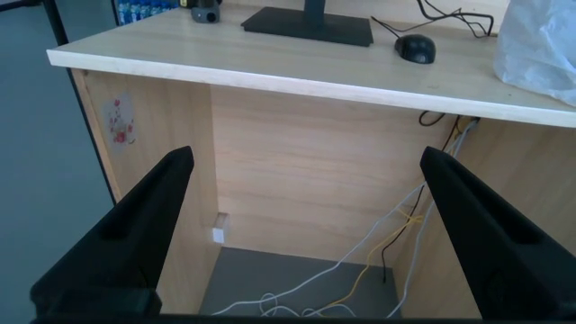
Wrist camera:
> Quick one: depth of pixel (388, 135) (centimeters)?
~88 cm
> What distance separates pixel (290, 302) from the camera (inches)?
~44 in
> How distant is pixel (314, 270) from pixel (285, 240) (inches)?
~7 in
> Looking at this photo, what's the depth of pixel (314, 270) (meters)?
~1.20 m
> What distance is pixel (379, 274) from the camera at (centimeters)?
~120 cm
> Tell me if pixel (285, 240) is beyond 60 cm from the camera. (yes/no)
yes
